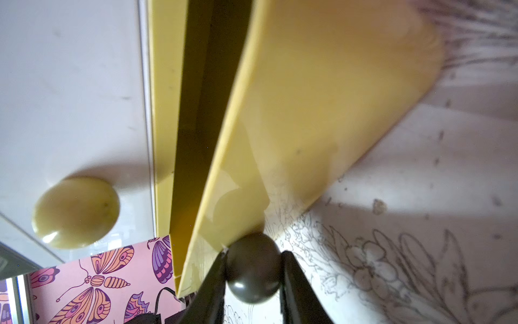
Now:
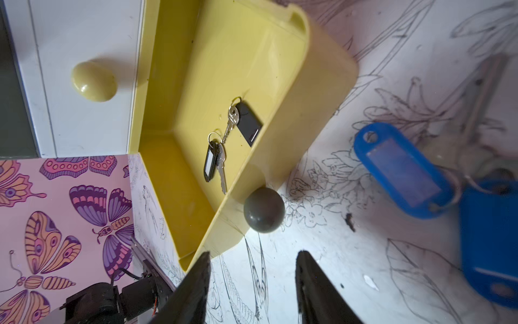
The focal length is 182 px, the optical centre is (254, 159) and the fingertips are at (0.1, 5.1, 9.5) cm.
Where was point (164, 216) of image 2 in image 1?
out of view
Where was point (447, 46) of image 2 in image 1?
out of view
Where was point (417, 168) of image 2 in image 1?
out of view
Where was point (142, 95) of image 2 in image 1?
[167, 190]
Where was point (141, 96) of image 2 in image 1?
[165, 191]
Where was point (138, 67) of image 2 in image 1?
[155, 162]
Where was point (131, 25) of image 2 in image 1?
[130, 111]
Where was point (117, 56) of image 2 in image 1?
[113, 158]
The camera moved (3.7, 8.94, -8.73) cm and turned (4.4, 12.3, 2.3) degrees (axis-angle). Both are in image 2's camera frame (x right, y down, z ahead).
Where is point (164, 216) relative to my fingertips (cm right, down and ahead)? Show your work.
Same point in image 1: out of view, so can't triangulate
Depth ≈ 19.2 cm
Right of the camera ≈ -9.5 cm
Down from the camera ≈ 5.6 cm
From the fingertips = (right, down, depth) - fingertips = (-9.5, 5.6, 19.2) - (0.1, 5.1, 9.5) = (-9.6, 0.5, 9.7) cm
Would the fingertips close on that exact spot? no
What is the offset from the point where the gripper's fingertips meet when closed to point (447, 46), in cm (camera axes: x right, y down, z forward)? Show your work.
Same point in image 1: out of view, so can't triangulate
Depth ≈ 8.1 cm
Right of the camera ≈ 8.7 cm
Down from the camera ≈ -4.7 cm
From the fingertips = (right, down, depth) - fingertips = (8.7, -4.7, 8.1) - (0.1, 5.1, 9.5) = (8.6, -9.8, -1.4) cm
Would the fingertips close on that exact spot? no
